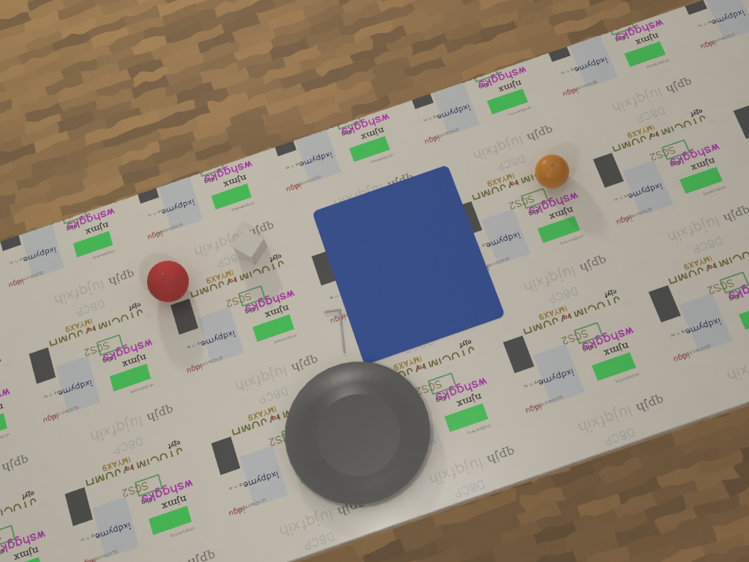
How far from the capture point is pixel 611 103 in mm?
2867

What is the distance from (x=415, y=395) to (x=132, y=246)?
2.080 ft

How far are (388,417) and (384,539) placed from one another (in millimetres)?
892

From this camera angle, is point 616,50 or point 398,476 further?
point 616,50

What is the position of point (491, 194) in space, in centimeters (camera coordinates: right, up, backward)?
(22.3, 16.6, -283.2)

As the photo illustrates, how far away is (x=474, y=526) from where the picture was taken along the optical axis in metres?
3.509

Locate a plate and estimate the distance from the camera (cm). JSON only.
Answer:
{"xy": [357, 433], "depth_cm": 270.3}

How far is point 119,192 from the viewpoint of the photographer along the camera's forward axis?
3.885 m

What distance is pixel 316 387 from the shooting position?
272.4 cm

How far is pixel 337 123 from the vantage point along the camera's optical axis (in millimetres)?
3885

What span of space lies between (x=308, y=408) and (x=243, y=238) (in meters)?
0.350

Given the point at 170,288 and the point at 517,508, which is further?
the point at 517,508

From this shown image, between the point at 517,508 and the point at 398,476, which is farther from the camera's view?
the point at 517,508

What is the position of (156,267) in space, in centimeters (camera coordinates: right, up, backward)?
(-40.9, 2.5, -278.1)

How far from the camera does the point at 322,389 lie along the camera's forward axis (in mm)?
2726

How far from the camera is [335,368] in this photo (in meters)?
2.727

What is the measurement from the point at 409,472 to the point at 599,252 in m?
0.549

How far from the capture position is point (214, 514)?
2.685 m
